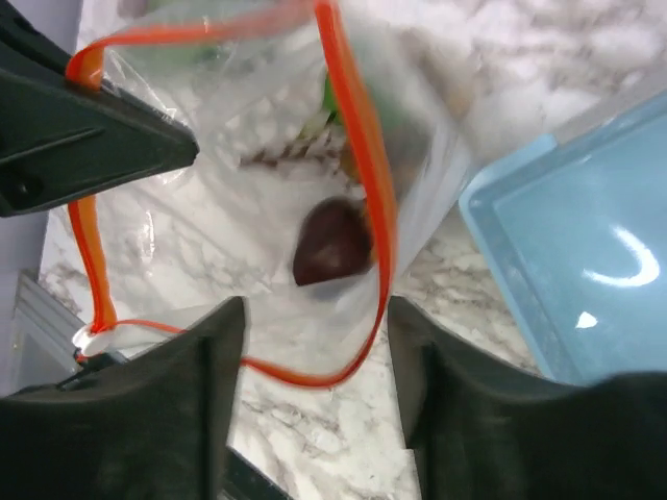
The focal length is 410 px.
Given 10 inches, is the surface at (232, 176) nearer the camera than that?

Nope.

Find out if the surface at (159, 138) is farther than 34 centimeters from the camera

Nope.

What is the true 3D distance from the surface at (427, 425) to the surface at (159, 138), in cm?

Looks like 14.8 centimeters.

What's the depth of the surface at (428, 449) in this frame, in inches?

Roughly 3.5 inches from the viewpoint.

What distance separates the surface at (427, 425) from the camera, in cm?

Roughly 9.0 centimeters.

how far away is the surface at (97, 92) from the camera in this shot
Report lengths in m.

0.162 meters, roughly.

